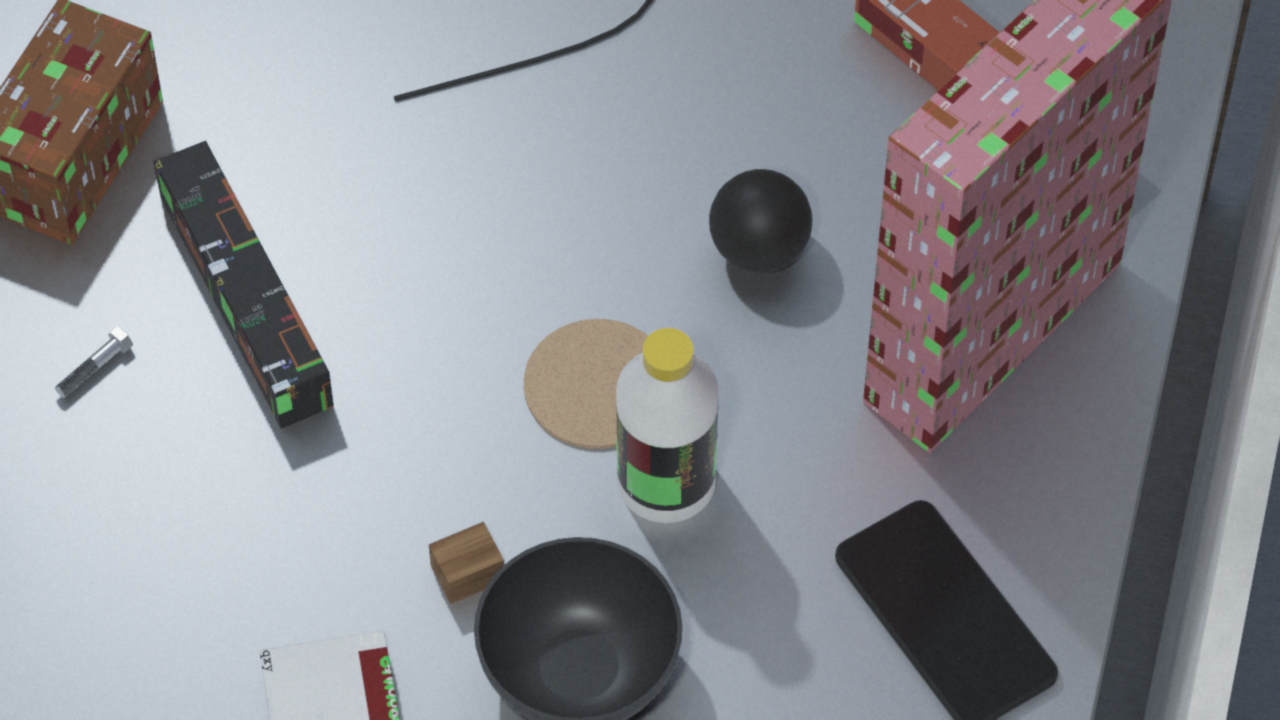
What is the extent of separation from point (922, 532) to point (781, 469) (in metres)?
0.100

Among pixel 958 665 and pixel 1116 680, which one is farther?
pixel 1116 680

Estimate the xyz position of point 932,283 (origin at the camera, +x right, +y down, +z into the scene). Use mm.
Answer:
(173, -45, 2308)

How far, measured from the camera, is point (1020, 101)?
2.241 metres

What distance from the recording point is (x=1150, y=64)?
2333 mm

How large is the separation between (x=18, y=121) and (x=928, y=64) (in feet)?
1.960

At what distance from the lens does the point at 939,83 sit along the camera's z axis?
259.9 centimetres

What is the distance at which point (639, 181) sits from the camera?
8.427 feet

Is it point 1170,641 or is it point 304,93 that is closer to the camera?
point 304,93

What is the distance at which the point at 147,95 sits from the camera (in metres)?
2.569

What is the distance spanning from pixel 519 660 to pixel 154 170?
0.440 metres

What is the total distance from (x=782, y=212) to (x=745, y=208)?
24 millimetres

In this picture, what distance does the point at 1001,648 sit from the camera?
237.9cm

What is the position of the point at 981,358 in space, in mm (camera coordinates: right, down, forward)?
(211, -1, 2424)

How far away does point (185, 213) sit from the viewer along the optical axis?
250.2 cm

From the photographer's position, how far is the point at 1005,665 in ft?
7.786
